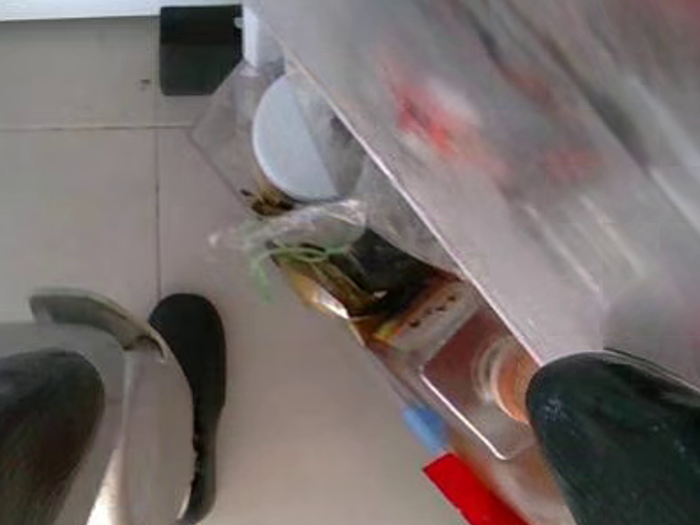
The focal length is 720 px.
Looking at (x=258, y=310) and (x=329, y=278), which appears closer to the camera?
(x=329, y=278)

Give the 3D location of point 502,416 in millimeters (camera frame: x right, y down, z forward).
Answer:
(68, 70, 326)

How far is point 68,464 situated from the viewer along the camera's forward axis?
0.085 meters

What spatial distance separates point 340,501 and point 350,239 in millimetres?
307

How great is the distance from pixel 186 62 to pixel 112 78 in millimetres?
66

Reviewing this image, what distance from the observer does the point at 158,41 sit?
60.0 cm

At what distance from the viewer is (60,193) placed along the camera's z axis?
1.933 feet

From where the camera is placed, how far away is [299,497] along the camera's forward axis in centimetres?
60.7

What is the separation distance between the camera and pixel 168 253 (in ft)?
1.970

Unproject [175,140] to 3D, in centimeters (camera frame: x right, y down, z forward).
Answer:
(-15.1, -10.5, 60.4)

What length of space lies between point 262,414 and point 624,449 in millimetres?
547

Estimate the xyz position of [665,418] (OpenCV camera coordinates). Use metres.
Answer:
(0.033, 0.017, 0.079)

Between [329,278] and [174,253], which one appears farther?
[174,253]

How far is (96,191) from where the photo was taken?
1.947 ft

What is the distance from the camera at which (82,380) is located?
9.5cm

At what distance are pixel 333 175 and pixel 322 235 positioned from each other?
0.039m

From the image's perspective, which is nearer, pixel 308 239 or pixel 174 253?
pixel 308 239

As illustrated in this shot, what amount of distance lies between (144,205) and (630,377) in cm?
55.5

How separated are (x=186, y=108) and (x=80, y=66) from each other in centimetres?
9.8

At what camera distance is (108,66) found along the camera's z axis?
0.596 m

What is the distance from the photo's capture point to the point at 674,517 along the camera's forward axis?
0.074 m
